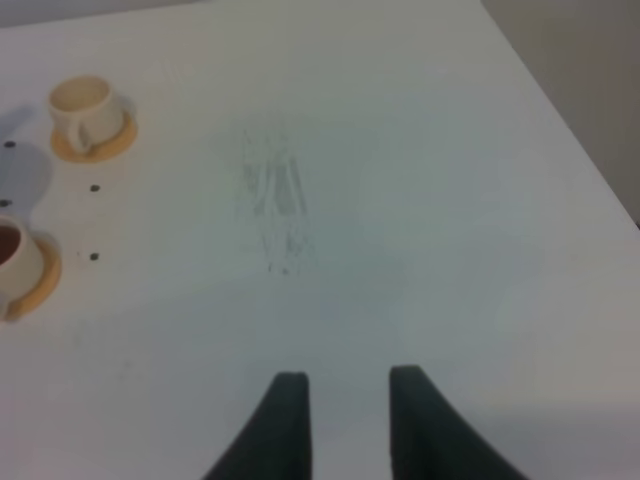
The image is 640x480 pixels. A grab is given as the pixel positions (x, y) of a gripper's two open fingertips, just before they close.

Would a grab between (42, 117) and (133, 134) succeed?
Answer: Yes

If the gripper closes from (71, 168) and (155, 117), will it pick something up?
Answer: No

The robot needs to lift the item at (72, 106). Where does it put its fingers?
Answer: [[43, 135], [135, 107]]

